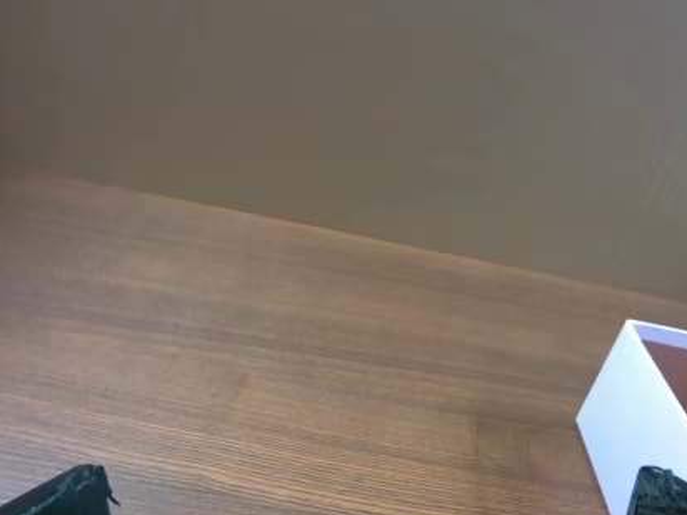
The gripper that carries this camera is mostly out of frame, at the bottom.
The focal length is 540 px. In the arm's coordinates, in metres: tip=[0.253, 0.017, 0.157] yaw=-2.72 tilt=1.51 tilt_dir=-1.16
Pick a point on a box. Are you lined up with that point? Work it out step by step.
Box: at (681, 377)
Where the gripper would land if lowered straight down: below the picture
Gap right in the picture: about 0.241 m
Gap up in the picture: about 0.234 m
Picture right, in the arm's axes = (cos(yaw), sin(yaw)) = (cos(-2.72), sin(-2.72)) = (-0.912, -0.409)
Picture up, in the arm's axes = (-sin(yaw), cos(yaw)) = (0.409, -0.912)
Move = gap right * picture right + gap up * picture up = 0.241 * (-0.912, -0.409) + 0.234 * (0.409, -0.912) = (-0.124, -0.312) m
New position = tip + move = (0.253, 0.017) + (-0.124, -0.312) = (0.129, -0.295) m
Length of the move = sqrt((-0.124)^2 + (-0.312)^2) = 0.336 m
Lined up (within 0.02 m)? 0.336 >= 0.02, so no
